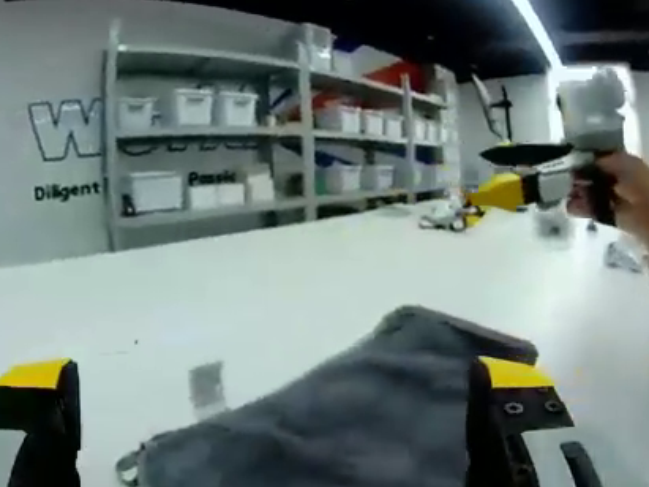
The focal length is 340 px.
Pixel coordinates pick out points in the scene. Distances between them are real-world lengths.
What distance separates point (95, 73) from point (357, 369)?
126.05 inches

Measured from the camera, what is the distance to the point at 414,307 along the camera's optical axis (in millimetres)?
395

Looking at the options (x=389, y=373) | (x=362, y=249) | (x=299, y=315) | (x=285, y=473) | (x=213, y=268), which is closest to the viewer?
(x=285, y=473)

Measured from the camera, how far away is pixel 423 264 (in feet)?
2.436

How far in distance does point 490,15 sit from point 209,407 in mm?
5182

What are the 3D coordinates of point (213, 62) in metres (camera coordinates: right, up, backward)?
(-0.857, 1.466, -2.322)

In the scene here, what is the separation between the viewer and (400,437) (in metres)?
0.218

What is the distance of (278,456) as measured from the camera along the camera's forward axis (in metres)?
0.200

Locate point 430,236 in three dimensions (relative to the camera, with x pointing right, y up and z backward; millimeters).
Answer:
(341, 18, -1040)

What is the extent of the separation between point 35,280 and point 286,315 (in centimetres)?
61.8

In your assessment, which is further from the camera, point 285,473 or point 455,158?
point 455,158

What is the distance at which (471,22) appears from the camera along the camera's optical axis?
12.229 ft

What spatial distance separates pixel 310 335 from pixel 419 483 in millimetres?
282

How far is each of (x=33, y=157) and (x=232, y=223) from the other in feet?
6.617

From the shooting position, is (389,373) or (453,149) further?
(453,149)

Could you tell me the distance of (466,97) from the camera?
5.489m

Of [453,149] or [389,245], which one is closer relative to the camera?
[389,245]

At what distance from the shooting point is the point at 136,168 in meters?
2.557

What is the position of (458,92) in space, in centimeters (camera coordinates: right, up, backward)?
(265.3, 275.0, -554.7)

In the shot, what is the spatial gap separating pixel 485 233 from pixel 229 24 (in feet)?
10.959

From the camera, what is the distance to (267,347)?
1.339 ft

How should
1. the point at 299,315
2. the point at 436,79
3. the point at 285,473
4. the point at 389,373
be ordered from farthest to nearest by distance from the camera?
the point at 436,79
the point at 299,315
the point at 389,373
the point at 285,473

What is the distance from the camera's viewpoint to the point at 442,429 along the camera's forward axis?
0.221 m
